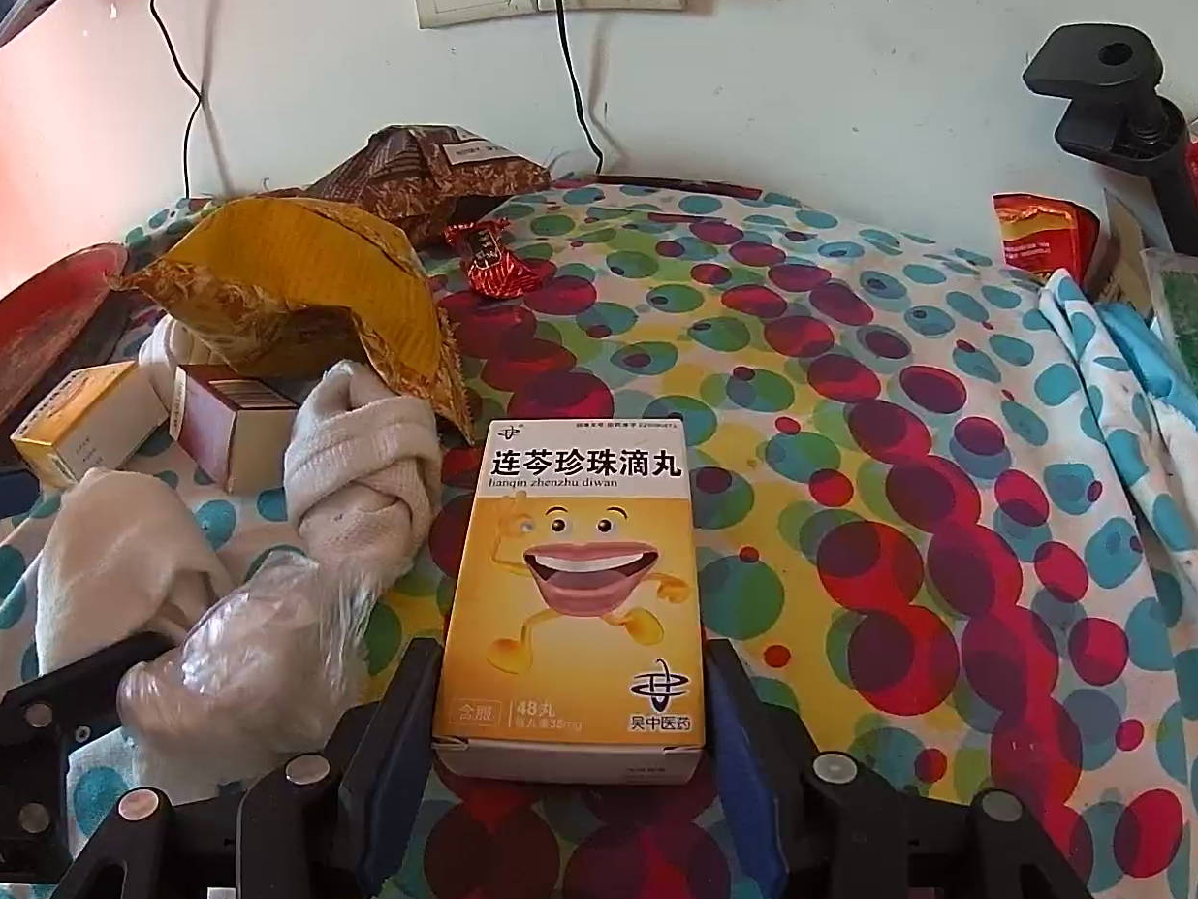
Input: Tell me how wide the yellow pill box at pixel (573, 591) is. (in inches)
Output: around 1.9 in
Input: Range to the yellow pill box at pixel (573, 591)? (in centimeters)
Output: around 11.9 cm
